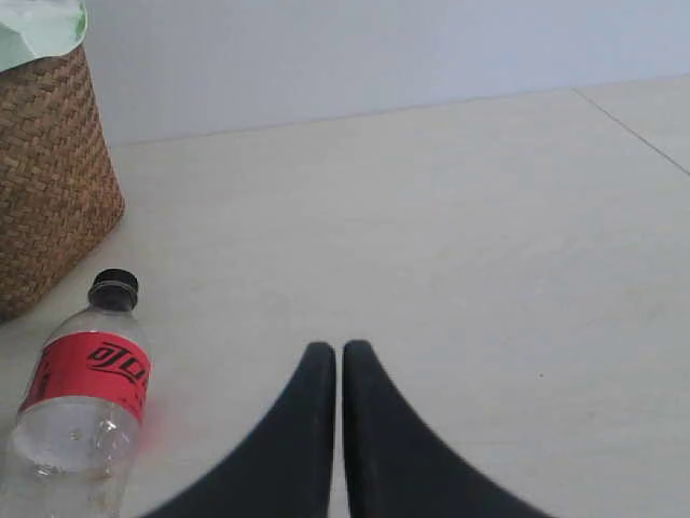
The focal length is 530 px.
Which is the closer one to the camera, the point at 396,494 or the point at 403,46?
the point at 396,494

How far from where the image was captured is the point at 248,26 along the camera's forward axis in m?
0.599

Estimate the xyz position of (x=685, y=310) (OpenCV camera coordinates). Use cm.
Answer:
(23.0, 5.0, 36.1)

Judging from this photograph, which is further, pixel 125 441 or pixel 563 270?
pixel 563 270

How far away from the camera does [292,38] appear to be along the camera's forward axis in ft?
2.009

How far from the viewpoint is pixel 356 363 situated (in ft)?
0.344

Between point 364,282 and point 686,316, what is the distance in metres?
0.219

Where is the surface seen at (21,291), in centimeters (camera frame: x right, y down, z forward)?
(-24.3, 4.2, 40.6)

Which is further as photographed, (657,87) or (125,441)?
(657,87)

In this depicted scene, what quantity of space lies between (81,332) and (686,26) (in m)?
0.745

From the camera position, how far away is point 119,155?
2.104 ft

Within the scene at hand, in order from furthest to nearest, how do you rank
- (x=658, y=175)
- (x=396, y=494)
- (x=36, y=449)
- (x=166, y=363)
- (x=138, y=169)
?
(x=138, y=169) → (x=658, y=175) → (x=166, y=363) → (x=36, y=449) → (x=396, y=494)

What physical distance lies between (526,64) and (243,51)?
1.138 ft

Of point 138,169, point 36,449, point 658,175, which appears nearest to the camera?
point 36,449

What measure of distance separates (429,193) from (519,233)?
3.86 inches

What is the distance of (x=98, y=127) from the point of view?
1.518 ft

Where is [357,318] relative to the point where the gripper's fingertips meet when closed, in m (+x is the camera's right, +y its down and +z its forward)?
(0.011, 0.027, 0.260)

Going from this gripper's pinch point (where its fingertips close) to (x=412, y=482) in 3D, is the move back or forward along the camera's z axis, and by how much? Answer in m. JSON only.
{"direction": "back", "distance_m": 0.053}

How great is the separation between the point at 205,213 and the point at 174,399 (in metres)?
0.220

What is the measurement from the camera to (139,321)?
398mm

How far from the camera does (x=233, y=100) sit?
64.8cm

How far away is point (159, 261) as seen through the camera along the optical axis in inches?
17.96

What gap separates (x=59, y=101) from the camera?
392 mm

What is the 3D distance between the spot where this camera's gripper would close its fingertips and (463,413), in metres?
0.214

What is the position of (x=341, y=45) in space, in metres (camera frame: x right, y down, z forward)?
(-0.002, -0.223, 0.624)

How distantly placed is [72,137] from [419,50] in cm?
40.2

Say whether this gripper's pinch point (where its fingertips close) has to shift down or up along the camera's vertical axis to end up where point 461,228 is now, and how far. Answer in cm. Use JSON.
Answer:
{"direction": "up", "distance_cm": 3.9}
